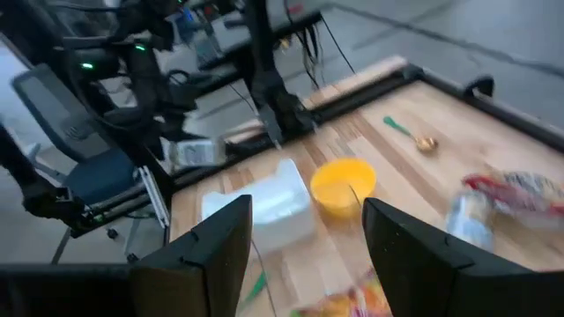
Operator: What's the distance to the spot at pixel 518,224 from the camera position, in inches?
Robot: 16 inches from the camera.
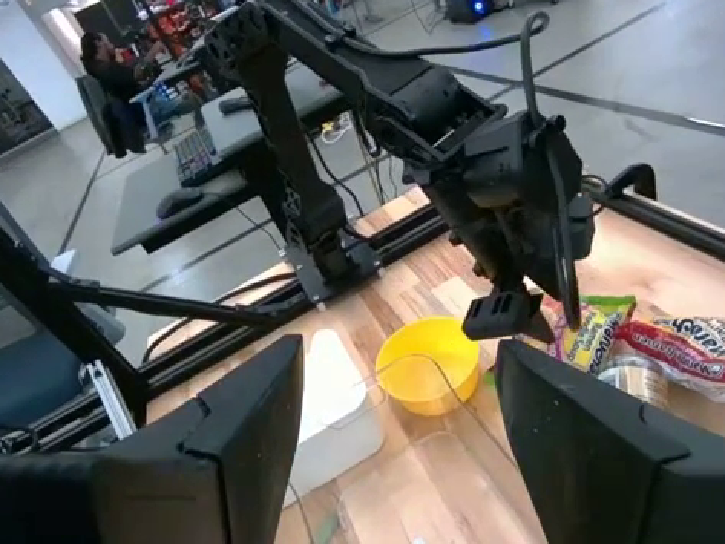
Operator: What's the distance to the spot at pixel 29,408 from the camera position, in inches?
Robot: 59 inches from the camera.
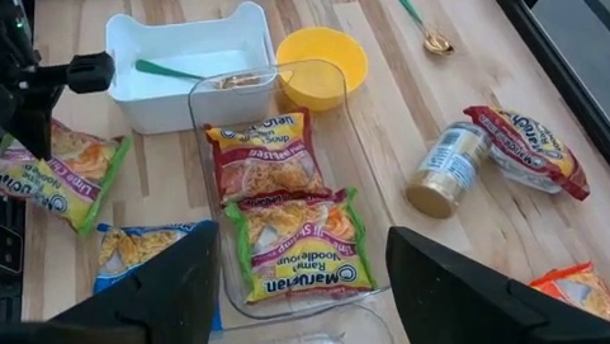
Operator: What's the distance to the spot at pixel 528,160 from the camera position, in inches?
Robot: 19 inches from the camera.
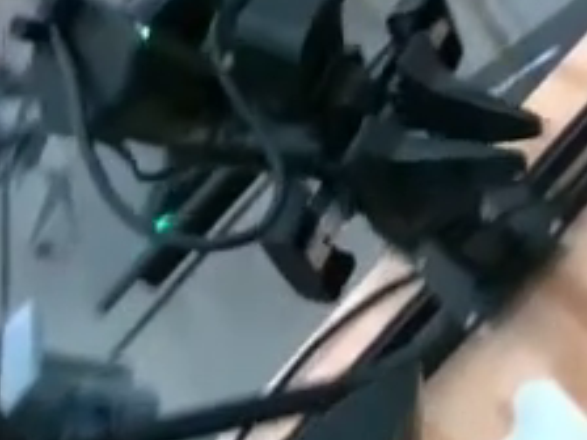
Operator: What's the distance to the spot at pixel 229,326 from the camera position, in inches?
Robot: 110 inches from the camera.
